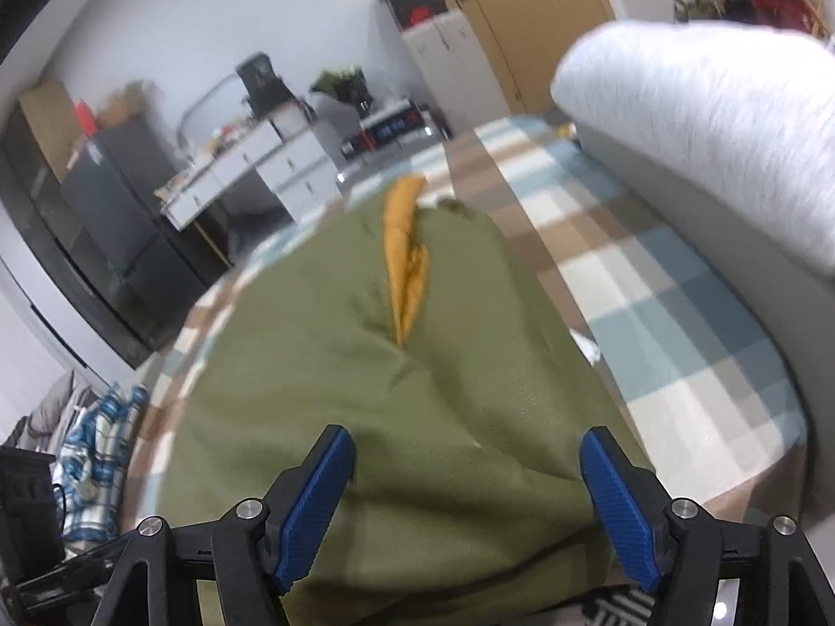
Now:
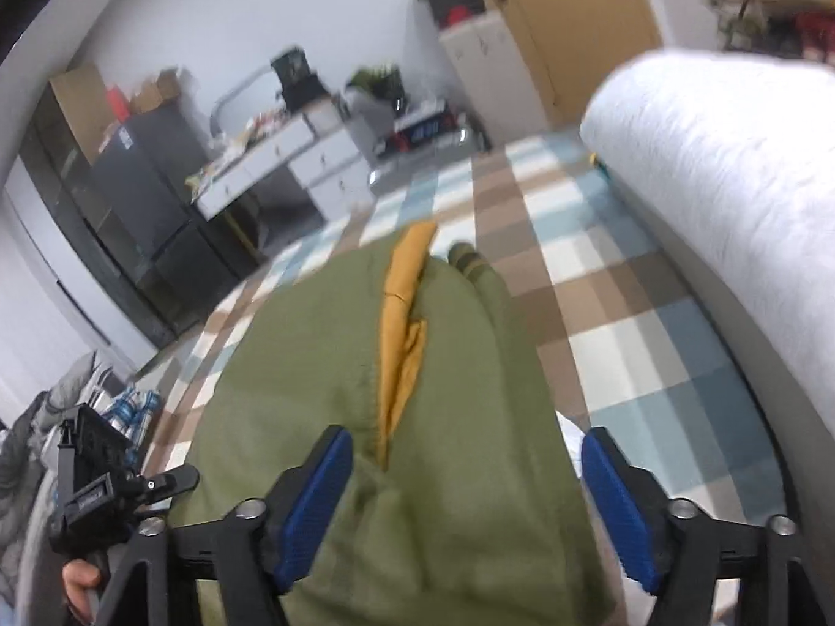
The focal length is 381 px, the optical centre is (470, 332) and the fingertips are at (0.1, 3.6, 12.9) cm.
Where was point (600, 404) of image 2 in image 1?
[597, 313]
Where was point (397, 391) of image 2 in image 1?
[406, 304]
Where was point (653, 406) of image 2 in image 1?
[647, 309]
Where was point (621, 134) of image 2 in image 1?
[591, 81]
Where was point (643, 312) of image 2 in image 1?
[623, 239]
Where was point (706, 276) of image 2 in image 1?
[682, 195]
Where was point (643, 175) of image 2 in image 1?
[611, 113]
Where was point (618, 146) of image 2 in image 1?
[588, 93]
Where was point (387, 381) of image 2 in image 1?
[397, 292]
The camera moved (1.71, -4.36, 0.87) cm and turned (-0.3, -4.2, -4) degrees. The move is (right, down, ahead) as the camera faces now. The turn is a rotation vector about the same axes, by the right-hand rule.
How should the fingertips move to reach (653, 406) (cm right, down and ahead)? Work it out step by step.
Same point in image 1: (647, 309)
Lens distortion: too large to triangulate
Estimated depth ≈ 17.2 cm
Right of the camera ≈ 9.2 cm
Down from the camera ≈ 3.7 cm
Offset = (right, down, depth) - fingertips = (9.2, 3.7, 17.2) - (0.1, 3.6, 12.9) = (9.1, 0.1, 4.3) cm
Is that point where the fingertips would close? no
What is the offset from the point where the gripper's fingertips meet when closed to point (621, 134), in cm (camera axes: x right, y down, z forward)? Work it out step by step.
Same point in image 1: (591, 81)
Lens distortion: too large to triangulate
Estimated depth ≈ 19.4 cm
Right of the camera ≈ 9.1 cm
Down from the camera ≈ -12.0 cm
Offset = (right, down, depth) - fingertips = (9.1, -12.0, 19.4) - (0.1, 3.6, 12.9) = (9.0, -15.6, 6.5) cm
Is that point where the fingertips would close? no
